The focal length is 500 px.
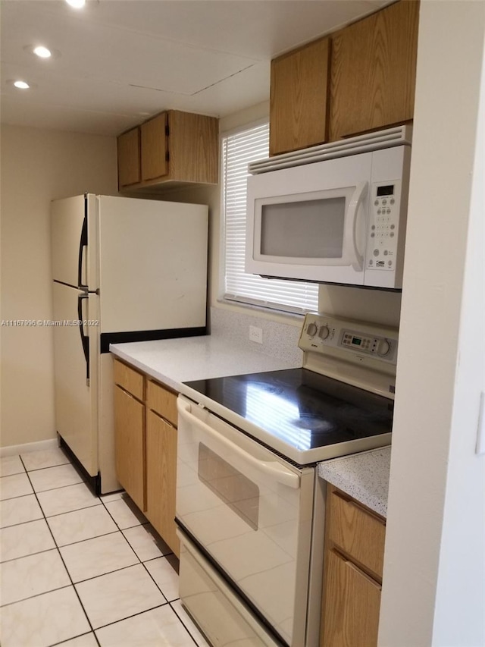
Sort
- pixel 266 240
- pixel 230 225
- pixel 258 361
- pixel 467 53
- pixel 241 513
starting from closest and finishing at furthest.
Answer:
pixel 467 53 < pixel 241 513 < pixel 266 240 < pixel 258 361 < pixel 230 225

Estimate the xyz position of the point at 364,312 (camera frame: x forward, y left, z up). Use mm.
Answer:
(2043, -493, 43)

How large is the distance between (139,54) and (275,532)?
183 centimetres

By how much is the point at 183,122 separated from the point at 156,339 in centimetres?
123

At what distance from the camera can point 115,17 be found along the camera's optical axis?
1.68m

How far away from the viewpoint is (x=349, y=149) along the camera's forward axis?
61.3 inches

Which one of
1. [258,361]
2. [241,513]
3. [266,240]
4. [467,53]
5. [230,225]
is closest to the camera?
[467,53]

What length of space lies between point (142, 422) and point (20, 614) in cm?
93

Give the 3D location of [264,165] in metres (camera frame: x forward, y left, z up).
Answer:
(1.93, -0.09, 0.60)

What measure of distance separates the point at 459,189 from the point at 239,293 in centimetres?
218

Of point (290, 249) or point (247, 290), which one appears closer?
point (290, 249)

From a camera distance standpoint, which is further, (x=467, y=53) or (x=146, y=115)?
(x=146, y=115)

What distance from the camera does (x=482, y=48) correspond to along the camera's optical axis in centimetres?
79

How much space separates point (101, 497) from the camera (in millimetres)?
2965

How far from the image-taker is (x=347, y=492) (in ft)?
4.24

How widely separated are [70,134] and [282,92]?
6.62 ft

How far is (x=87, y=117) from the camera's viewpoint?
299 cm

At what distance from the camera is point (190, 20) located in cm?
169

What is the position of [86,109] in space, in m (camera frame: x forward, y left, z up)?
(2.82, 0.87, 1.20)

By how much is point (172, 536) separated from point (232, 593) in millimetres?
662

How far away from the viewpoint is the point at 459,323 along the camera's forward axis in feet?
2.78

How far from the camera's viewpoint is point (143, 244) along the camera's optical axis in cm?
286

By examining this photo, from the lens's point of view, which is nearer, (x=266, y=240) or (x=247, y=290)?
(x=266, y=240)
